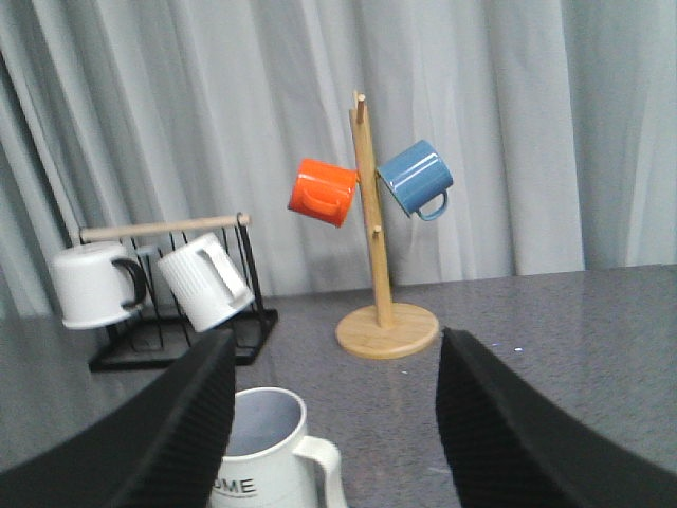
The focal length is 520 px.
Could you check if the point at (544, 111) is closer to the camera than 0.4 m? No
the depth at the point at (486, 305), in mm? 705 mm
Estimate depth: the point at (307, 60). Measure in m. 0.737 m
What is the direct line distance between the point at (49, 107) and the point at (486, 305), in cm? 72.9 cm
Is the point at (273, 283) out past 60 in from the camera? No
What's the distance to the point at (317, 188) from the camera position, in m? 0.600 m
